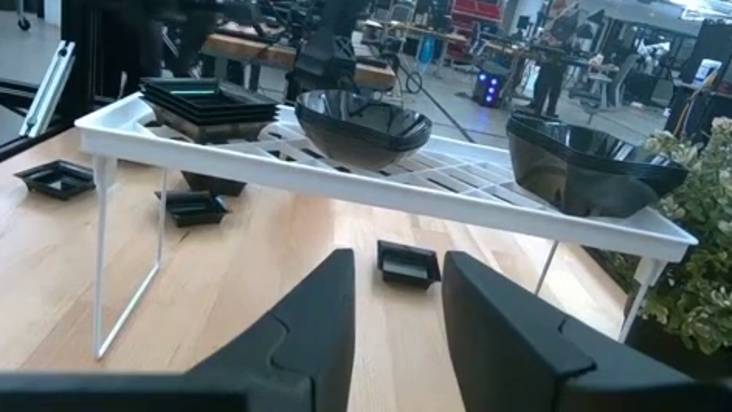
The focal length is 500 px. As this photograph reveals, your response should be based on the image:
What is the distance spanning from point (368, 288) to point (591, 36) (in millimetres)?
4282

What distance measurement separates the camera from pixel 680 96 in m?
3.596

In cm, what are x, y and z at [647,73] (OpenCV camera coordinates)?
(227.7, -107.3, 411.9)

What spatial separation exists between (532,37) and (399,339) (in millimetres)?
4168

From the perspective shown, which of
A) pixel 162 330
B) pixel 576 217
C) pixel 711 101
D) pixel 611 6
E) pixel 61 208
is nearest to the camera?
pixel 576 217

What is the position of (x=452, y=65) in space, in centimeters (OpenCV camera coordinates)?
(70.3, -115.0, 415.1)

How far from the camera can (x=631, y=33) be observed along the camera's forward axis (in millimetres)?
4049

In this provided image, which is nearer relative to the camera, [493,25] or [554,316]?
[554,316]

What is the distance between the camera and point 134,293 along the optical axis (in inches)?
14.68

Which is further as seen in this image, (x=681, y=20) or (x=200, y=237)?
(x=681, y=20)

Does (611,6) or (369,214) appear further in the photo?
(611,6)

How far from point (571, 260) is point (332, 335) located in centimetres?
60.0

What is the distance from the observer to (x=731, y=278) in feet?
1.144

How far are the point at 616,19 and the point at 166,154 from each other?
4552 mm

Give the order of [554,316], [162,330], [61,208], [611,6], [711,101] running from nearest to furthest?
[554,316]
[162,330]
[61,208]
[711,101]
[611,6]

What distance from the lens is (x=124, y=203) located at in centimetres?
49.9

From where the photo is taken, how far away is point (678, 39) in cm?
404.6

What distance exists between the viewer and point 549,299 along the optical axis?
513 mm

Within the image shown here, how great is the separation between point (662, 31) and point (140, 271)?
4666 mm

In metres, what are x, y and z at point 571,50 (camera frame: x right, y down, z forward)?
(1.654, -1.255, 4.091)

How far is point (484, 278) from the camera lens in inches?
3.54

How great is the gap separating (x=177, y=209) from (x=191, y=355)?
0.660 feet

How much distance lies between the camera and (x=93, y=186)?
1.666 ft
